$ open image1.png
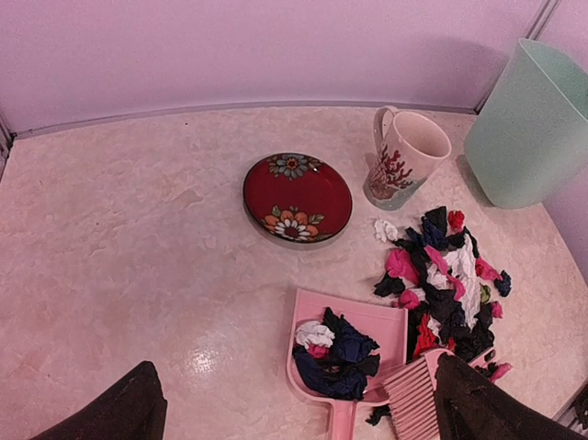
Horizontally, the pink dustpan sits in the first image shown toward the right.
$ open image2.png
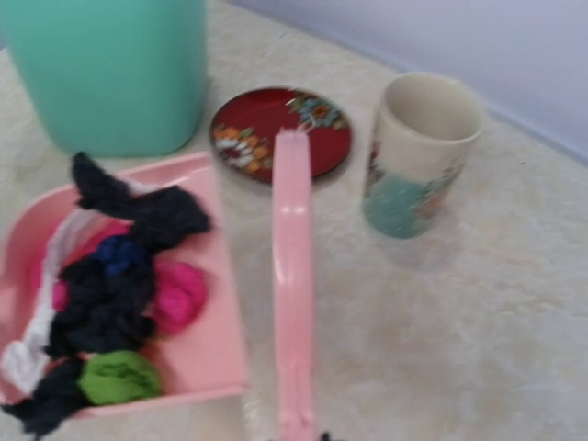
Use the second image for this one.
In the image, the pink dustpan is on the left.
